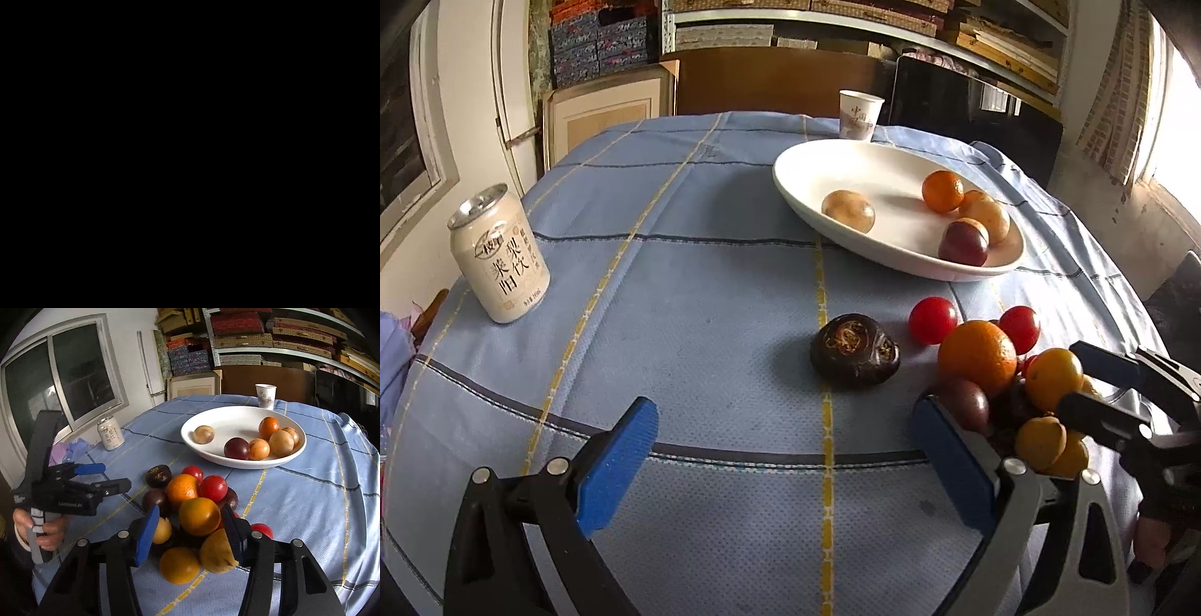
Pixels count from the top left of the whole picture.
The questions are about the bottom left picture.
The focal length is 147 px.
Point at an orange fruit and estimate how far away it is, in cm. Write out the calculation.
Location: (199, 517)
Opposite edges: (195, 497), (204, 536)
Span in the image = √((204 - 195)² + (536 - 497)²) = 40 px
Real span ≈ 3.5 cm
Distance from the camera = focal length · real span / span in the image = 147 · 3.5 / 40 = 12.9 cm
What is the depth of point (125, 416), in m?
1.32
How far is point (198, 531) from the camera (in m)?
0.12
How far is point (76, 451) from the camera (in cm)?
58.2
